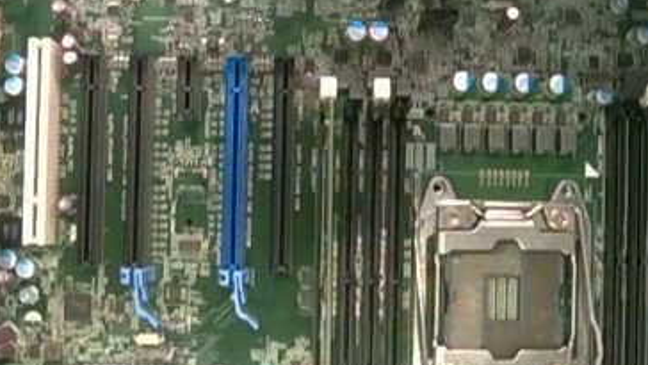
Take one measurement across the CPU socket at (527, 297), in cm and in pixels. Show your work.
Actual size ~ 7.7 cm
Edge pixels: (415, 297), (591, 297)
Apparent size = 591 - 415 = 176 px
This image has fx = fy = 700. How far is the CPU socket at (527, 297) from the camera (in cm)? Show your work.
Depth = focal length * actual size / apparent size = 700 * 7.7 / 176 = 30.6 cm
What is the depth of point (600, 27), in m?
0.307
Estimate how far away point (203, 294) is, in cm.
30.3
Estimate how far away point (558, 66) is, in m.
0.306
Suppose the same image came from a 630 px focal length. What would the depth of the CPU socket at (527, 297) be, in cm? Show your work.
Depth = focal length * actual size / apparent size = 630 * 7.7 / 176 = 27.6 cm
